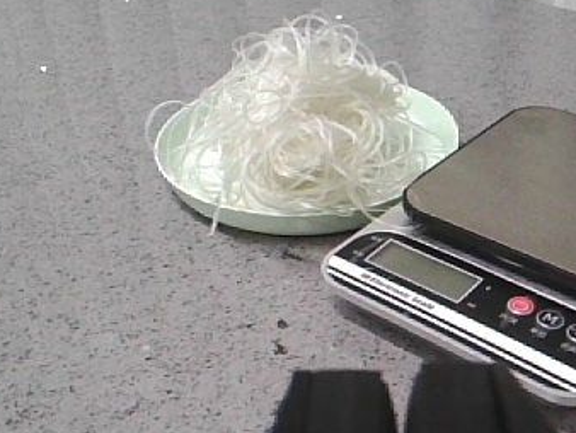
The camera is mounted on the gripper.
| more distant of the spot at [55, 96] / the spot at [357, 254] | spot at [55, 96] |
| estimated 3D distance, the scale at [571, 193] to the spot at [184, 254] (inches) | 8.0 |
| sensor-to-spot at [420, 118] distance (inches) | 21.3 |
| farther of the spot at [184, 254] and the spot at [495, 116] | spot at [495, 116] |
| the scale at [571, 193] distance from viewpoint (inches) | 16.4 |
